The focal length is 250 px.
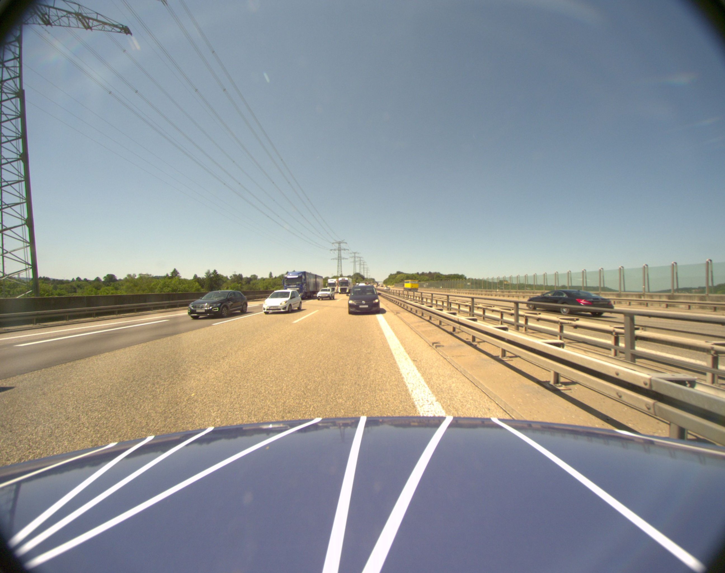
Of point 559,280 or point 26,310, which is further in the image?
point 559,280

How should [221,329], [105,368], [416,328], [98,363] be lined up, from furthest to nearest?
[221,329]
[416,328]
[98,363]
[105,368]

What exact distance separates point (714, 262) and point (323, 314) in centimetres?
2695

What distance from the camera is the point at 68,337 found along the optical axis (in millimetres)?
9888

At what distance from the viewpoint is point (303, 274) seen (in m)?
34.5

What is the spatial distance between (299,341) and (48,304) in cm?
1558

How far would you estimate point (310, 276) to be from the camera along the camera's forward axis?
3810 centimetres

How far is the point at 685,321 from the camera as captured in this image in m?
9.27

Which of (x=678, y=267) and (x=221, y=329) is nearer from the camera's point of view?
(x=221, y=329)

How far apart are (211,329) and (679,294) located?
104 feet

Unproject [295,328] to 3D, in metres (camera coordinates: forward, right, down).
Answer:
(10.44, -2.79, 1.61)

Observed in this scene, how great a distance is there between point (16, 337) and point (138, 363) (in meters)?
9.53

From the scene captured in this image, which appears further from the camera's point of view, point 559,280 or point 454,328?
point 559,280

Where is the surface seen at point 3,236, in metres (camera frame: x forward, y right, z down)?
(29.72, -42.05, -6.19)

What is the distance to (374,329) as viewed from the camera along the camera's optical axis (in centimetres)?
966

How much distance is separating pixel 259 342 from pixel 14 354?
6.79m

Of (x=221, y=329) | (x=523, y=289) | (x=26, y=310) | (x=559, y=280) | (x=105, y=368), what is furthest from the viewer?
(x=523, y=289)

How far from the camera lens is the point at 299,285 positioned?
3323cm

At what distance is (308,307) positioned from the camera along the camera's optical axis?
71.6 ft

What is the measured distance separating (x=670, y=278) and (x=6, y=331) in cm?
4098

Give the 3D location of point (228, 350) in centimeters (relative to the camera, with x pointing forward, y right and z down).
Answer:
(703, -374, 169)

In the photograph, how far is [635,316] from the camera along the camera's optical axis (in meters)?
10.4

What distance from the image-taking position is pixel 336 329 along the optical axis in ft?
33.0
